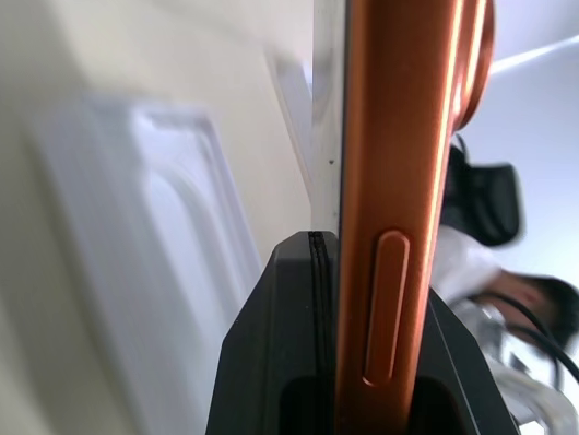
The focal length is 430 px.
**Question:** What is the distance between the camera and point (138, 213) in inches? Answer in a sentence.
**Answer:** I'd estimate 7.0 inches.

**Question:** i need the depth for point (428, 337)
(Unit: inches) Answer in a sentence.
**Answer:** I'd say 2.6 inches.

**Question:** Give me the depth of point (175, 165). (Unit: inches) Answer in a sentence.
**Answer:** I'd say 8.3 inches.

**Question:** Estimate the depth separation of point (293, 165) relative to point (305, 305). (Unit: inches) Tell me briefly.
**Answer:** Looks like 12.0 inches.

